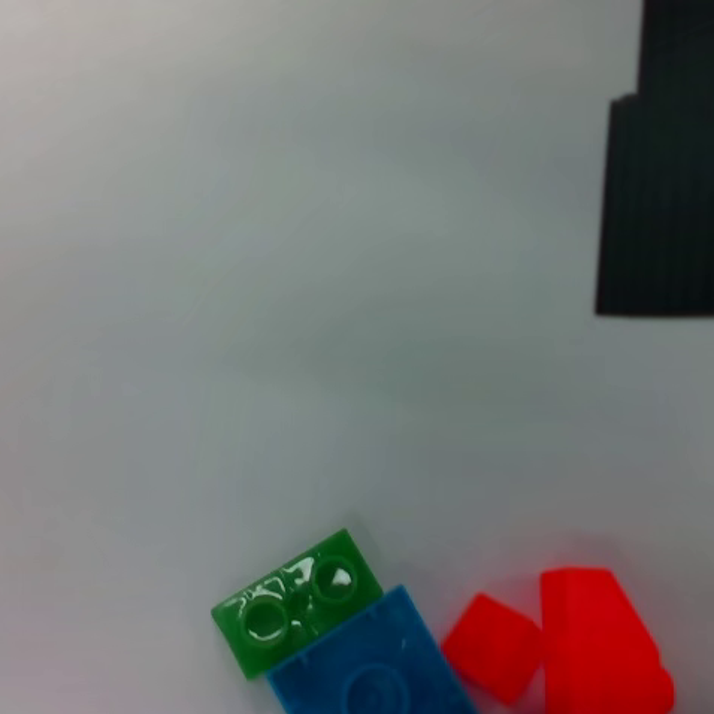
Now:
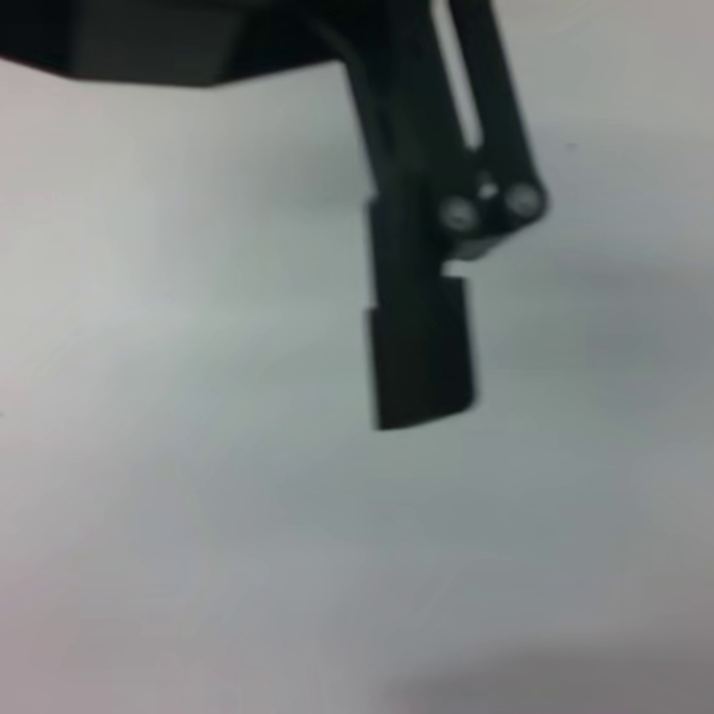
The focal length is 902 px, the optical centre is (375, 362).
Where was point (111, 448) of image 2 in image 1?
[70, 94]
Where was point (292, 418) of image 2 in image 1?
[288, 100]
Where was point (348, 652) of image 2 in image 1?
[319, 365]
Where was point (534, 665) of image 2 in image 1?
[515, 409]
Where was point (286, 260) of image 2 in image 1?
out of view
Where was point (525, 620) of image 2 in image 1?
[514, 363]
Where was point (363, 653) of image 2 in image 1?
[335, 369]
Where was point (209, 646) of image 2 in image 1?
[166, 333]
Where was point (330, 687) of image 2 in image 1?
[294, 398]
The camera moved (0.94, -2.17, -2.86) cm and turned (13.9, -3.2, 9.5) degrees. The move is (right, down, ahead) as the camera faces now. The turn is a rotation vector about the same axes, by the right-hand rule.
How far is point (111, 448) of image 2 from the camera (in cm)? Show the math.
Match in image 1: (70, 94)
Lens distortion: small
Corrected for the turn = (70, 94) rotated by (-13.9, 3.2, -9.5) degrees = (114, 368)
Disparity in y = 368 − 448 = -80 px
Pixels from centre = 368 − 362 = 6 px
Depth = (focal length × move down − pixels from centre × move ahead) ÷ disparity = (902 × (-2.17) − 6 × (-2.86)) ÷ (-80) = (-1957.34 − (-17.16)) ÷ (-80) = -1940.18 ÷ (-80) = 24.3 cm
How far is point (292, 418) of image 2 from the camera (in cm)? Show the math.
Match in image 1: (288, 100)
Lens distortion: small
Corrected for the turn = (288, 100) rotated by (-13.9, 3.2, -9.5) degrees = (318, 338)
Disparity in y = 338 − 418 = -80 px
Pixels from centre = 338 − 362 = -24 px
Depth = (focal length × move down − pixels from centre × move ahead) ÷ disparity = (902 × (-2.17) − (-24) × (-2.86)) ÷ (-80) = (-1957.34 − 68.64) ÷ (-80) = -2025.98 ÷ (-80) = 25.3 cm
